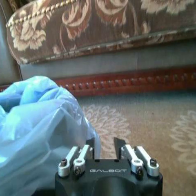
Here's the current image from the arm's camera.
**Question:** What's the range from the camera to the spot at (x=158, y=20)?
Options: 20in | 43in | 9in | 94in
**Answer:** 20in

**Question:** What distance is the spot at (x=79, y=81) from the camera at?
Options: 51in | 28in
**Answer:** 28in

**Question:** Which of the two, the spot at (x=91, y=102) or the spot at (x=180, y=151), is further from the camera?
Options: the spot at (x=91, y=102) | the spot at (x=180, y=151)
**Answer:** the spot at (x=91, y=102)

